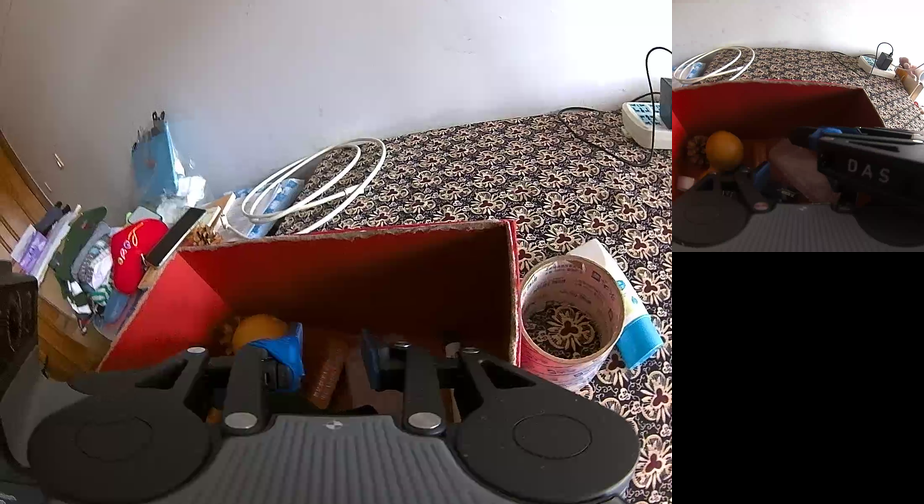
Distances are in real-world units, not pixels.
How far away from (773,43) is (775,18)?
105mm

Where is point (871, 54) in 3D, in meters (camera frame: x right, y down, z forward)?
(0.338, -0.337, 0.555)

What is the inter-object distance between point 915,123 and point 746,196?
0.53m

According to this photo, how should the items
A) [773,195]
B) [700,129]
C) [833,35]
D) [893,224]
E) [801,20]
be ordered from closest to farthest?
[893,224] → [773,195] → [700,129] → [801,20] → [833,35]

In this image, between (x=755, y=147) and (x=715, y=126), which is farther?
(x=755, y=147)

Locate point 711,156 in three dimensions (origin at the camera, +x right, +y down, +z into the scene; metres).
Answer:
(-0.112, 0.038, 0.159)

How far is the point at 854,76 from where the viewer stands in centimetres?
44.7

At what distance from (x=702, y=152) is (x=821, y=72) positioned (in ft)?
1.27

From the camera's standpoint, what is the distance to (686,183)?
0.475 ft

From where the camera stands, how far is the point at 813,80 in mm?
389

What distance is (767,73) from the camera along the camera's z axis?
1.233ft

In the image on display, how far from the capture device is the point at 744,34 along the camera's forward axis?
0.42m

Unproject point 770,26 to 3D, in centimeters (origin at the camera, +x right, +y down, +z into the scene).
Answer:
(-10.4, -35.5, 42.4)

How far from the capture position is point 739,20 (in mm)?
376

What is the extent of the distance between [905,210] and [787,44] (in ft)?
1.91

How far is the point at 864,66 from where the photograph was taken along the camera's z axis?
0.48 meters

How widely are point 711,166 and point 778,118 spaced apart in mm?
122

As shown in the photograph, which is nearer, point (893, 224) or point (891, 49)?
point (893, 224)

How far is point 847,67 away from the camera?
476 millimetres

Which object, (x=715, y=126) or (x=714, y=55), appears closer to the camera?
(x=715, y=126)

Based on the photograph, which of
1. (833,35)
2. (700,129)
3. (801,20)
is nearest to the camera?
(700,129)

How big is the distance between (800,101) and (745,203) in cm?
15.4

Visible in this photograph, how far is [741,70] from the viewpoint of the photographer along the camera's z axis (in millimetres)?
346
